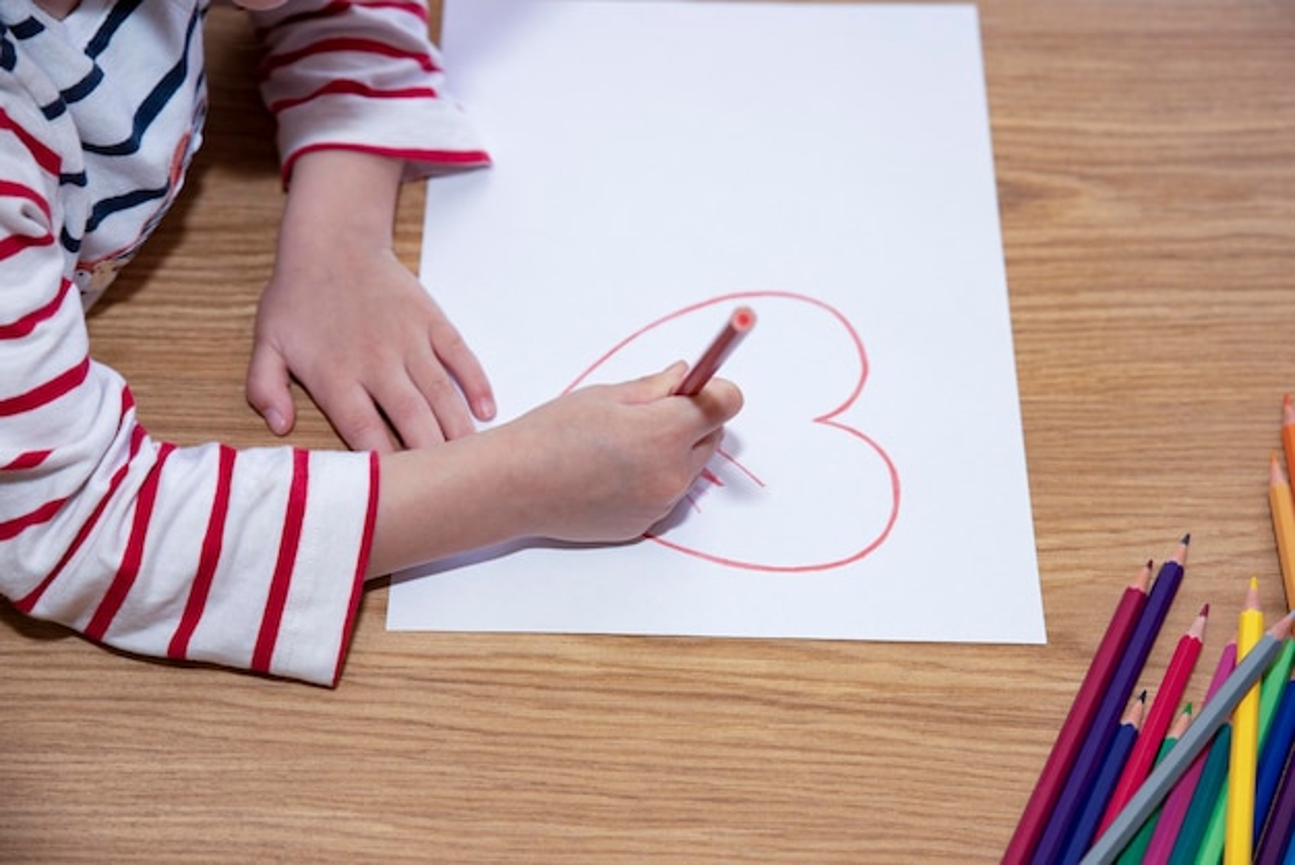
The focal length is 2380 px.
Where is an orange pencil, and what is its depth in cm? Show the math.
Position in the image: (1283, 520)
Edges: (1287, 398), (1289, 607)
Apparent size = √((1289 - 1287)² + (607 - 398)²) = 209 px
True size ≈ 6.9 cm
Distance from the camera = focal length · true size / apparent size = 2380 · 6.9 / 209 = 78.6 cm
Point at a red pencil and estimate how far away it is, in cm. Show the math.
Position in the image: (1157, 719)
Edges: (1099, 837), (1209, 605)
Apparent size = √((1209 - 1099)² + (837 - 605)²) = 257 px
True size ≈ 8.0 cm
Distance from the camera = focal length · true size / apparent size = 2380 · 8.0 / 257 = 74.1 cm
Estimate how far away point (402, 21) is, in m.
0.864
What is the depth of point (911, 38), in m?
0.902
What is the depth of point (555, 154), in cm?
86.5
